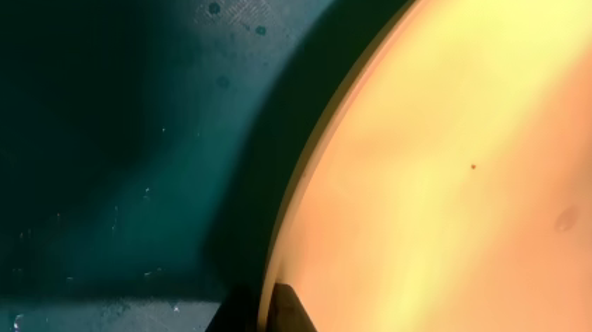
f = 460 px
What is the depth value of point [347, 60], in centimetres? 8.8
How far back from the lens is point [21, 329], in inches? 3.5
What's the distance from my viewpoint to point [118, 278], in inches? 3.6
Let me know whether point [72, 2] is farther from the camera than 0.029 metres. Yes
